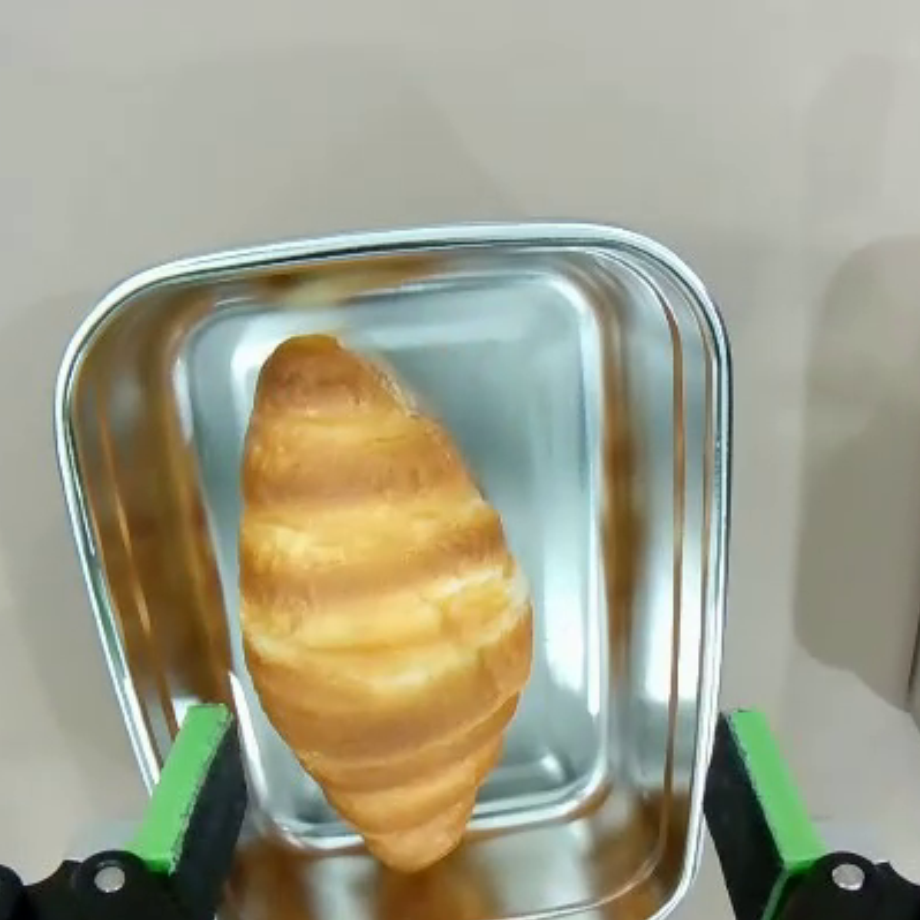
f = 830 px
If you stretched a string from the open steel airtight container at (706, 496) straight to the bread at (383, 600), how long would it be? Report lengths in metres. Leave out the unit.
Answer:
0.07
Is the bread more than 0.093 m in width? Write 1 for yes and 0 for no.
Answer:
0
